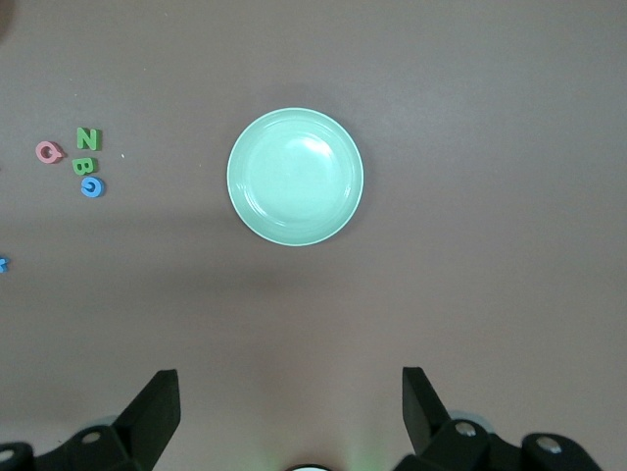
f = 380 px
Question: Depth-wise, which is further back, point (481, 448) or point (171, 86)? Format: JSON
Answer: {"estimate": "point (171, 86)"}

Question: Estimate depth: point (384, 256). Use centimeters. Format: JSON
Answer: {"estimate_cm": 59.2}

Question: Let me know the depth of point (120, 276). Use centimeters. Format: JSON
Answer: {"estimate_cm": 61.5}

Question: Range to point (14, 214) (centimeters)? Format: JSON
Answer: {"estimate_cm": 60.1}

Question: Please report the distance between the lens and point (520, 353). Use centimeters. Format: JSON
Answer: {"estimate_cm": 61.6}

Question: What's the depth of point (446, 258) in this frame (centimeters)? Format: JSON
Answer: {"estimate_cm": 58.9}

